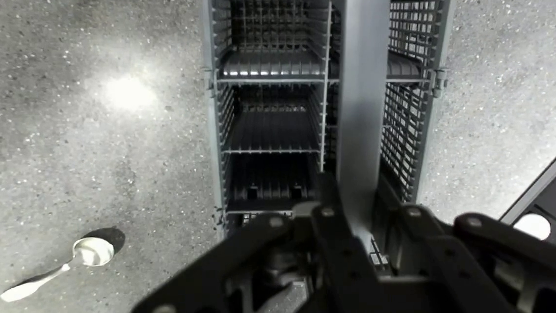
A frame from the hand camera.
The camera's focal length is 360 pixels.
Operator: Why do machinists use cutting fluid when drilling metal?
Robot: Cutting fluid cools and lubricates the drill bit, so it cuts more cleanly and lasts longer.
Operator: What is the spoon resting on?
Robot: The spoon is resting on a grey speckled surface.
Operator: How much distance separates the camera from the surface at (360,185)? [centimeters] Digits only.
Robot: 14.8
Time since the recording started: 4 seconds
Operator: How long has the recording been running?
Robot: The recording has been running for 4 seconds.
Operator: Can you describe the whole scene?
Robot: A wrist or gripper camera looks down at a grey speckled surface, with dark gripper parts along the bottom edge. A grey rack or basket with mesh sides and dark compartments runs up the middle, partly hidden by a grey bar. A spoon lies off to the left, and a bright reflection shines on the surface above it.
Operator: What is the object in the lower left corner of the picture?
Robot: A light-coloured spoon
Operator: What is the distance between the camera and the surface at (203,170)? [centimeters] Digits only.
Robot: 37.4
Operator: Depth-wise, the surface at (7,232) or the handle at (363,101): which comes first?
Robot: handle at (363,101)
